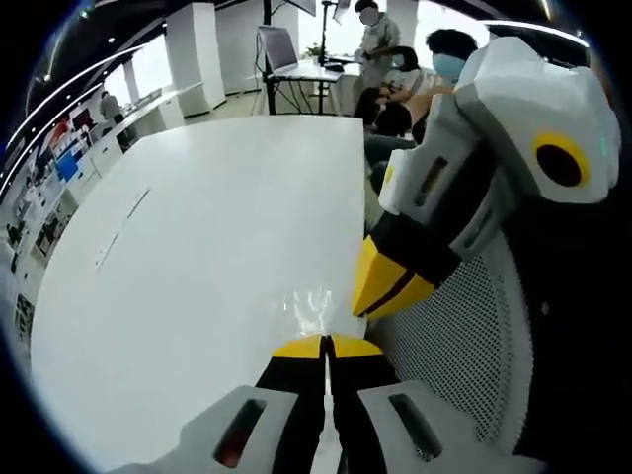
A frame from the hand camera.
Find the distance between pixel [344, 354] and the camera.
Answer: Approximately 8.7 cm.
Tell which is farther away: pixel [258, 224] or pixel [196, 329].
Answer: Pixel [258, 224].
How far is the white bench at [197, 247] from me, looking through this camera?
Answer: Approximately 32.0 cm.
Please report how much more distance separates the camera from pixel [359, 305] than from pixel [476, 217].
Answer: Approximately 5.0 cm.
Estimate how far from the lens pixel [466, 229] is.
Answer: Approximately 8.7 cm.
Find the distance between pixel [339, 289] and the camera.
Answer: Approximately 27.9 cm.
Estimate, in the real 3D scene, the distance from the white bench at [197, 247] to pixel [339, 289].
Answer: Approximately 25.0 cm.
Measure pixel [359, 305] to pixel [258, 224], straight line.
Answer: Approximately 26.7 cm.
